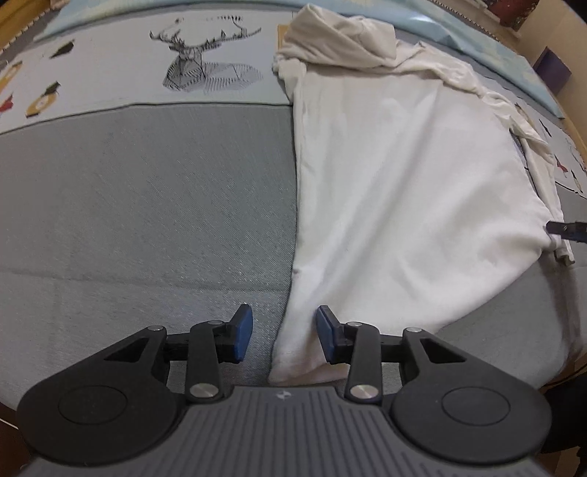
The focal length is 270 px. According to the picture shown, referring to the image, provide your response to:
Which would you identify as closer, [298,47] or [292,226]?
[292,226]

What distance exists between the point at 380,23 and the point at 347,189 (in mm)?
312

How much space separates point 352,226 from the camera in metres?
0.239

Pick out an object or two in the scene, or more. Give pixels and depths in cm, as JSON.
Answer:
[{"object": "grey bedspread", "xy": [146, 212], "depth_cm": 21.9}, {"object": "deer", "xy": [190, 68], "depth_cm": 29.7}]

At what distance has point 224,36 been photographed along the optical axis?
0.336 metres

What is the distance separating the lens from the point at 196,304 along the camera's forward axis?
19.8cm

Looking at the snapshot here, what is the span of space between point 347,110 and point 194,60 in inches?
8.80

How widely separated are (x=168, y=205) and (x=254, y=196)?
77mm

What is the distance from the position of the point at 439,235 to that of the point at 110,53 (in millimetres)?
549

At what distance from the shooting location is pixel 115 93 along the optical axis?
266 millimetres

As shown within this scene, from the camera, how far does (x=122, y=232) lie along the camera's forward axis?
8.20 inches

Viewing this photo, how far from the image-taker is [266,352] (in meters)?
0.192

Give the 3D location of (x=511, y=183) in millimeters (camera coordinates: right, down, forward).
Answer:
(361, -102, 322)

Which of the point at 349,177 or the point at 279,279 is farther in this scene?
the point at 349,177

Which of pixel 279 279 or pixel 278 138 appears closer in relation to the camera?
pixel 279 279

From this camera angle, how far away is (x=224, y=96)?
28.4 cm

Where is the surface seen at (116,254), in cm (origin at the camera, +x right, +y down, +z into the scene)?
(-14.3, 0.6, 20.0)

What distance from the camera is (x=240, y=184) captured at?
0.244 meters
